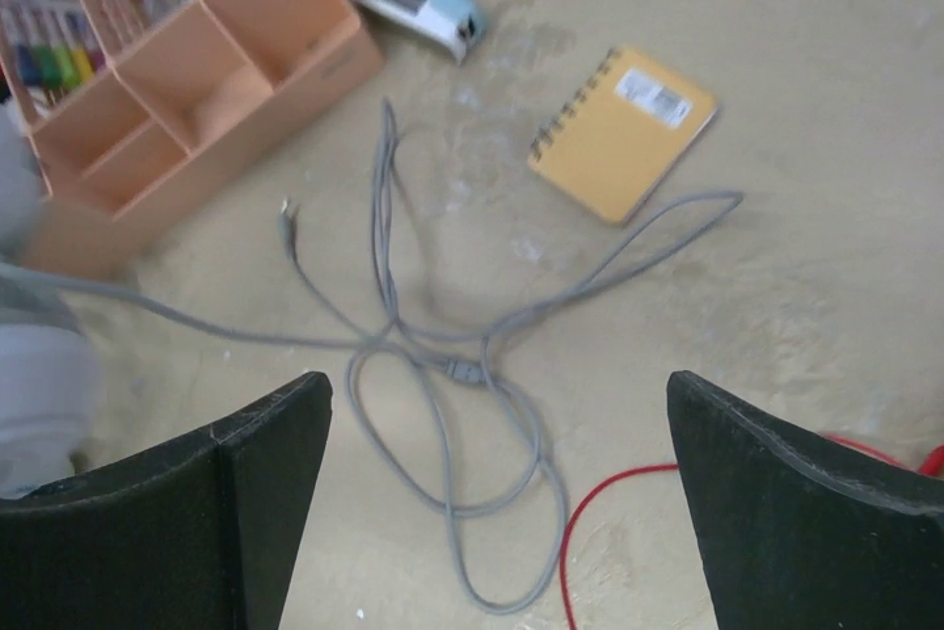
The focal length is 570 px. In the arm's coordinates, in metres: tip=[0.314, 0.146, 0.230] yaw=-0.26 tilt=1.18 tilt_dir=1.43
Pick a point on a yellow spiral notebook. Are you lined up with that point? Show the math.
Yellow spiral notebook: pixel (623, 130)
Spot straight below the gripper: (594, 440)
Gap right in the picture ≈ 0.029 m
Gap up in the picture ≈ 0.199 m
Picture right, in the arm's axes = (cos(yaw), sin(yaw)) = (cos(-0.26), sin(-0.26)) = (0.966, -0.257)
Picture up, in the arm's axes = (-sin(yaw), cos(yaw)) = (0.257, 0.966)
Move = gap right · picture right + gap up · picture up = 0.029 · (0.966, -0.257) + 0.199 · (0.257, 0.966) = (0.079, 0.185) m
New position = tip + move = (0.314, 0.146) + (0.079, 0.185) = (0.393, 0.331) m
Distance to move = √(0.079² + 0.185²) = 0.201 m
Lined up (within 0.02 m)? 0.201 ≥ 0.02, so no
